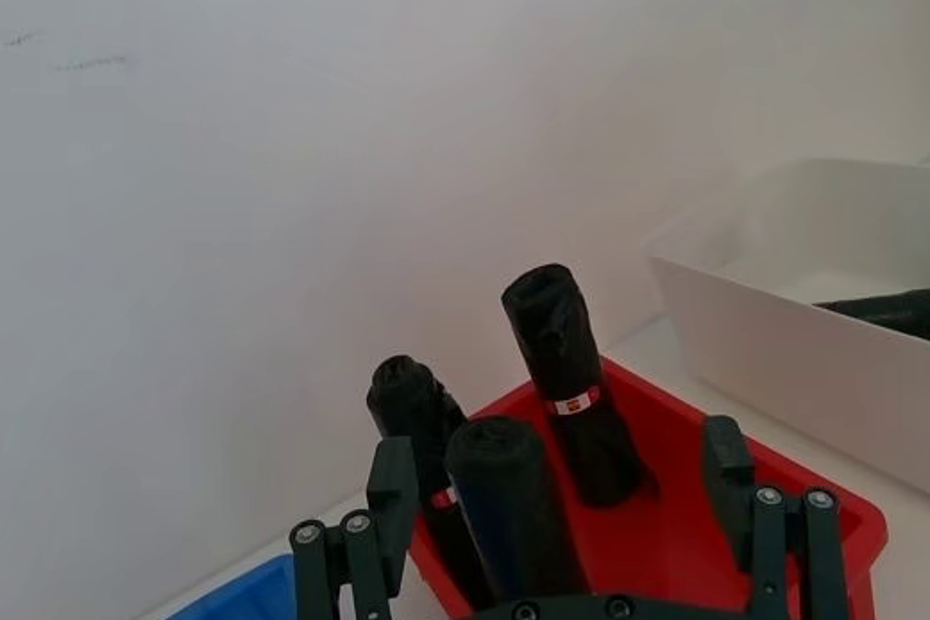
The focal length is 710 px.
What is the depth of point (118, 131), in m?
0.43
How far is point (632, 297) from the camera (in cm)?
63.8
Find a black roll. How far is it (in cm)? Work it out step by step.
Pixel: (544, 304)
Edge pixels: (541, 399), (603, 375)
Size in pixels = √((603 − 541)² + (399 − 375)²) = 66 px
Real size ≈ 4.0 cm
Depth = focal length × real size ÷ size in pixels = 710 × 4.0 ÷ 66 = 43.0 cm
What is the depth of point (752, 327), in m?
0.45
